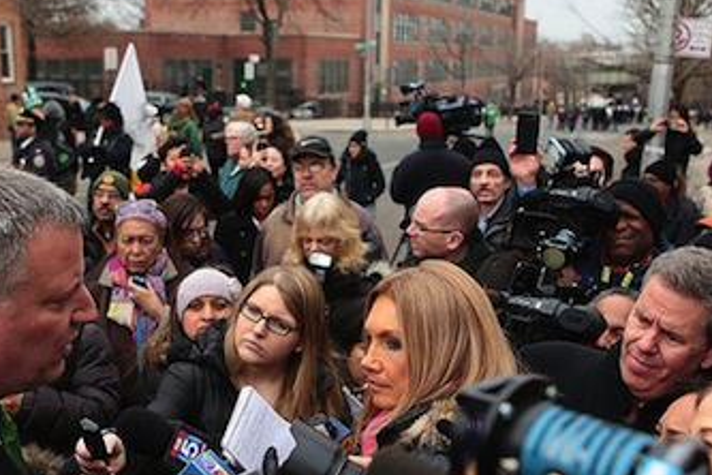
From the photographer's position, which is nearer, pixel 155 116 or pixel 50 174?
pixel 50 174

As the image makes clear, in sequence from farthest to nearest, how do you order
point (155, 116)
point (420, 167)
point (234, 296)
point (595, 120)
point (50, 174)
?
point (595, 120)
point (155, 116)
point (50, 174)
point (420, 167)
point (234, 296)

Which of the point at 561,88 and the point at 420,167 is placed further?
the point at 561,88

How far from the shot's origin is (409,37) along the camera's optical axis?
211 ft

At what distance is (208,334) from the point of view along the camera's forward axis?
337 centimetres

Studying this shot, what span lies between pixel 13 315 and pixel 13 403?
1.95 m

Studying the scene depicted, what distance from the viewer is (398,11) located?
62.5 meters

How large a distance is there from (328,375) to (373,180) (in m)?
6.42

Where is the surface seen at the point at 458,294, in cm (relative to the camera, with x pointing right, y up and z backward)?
(34, -19, -265)

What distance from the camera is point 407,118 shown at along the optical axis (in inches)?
325

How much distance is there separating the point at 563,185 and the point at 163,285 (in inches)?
92.7

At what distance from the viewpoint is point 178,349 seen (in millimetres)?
3399

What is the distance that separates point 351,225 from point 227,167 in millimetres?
4347

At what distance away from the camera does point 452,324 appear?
260 centimetres

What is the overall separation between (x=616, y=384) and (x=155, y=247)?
276 cm

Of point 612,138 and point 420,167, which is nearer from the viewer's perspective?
point 420,167

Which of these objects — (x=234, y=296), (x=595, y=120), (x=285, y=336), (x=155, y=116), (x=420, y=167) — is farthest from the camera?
(x=595, y=120)

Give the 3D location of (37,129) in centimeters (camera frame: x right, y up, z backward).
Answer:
(-399, 135, -1008)

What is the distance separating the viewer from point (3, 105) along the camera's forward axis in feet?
95.4

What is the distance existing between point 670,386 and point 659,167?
4498 mm

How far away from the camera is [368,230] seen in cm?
605

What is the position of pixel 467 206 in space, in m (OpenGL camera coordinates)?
(0.62, 0.17, -4.52)

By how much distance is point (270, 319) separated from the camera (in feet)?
10.3
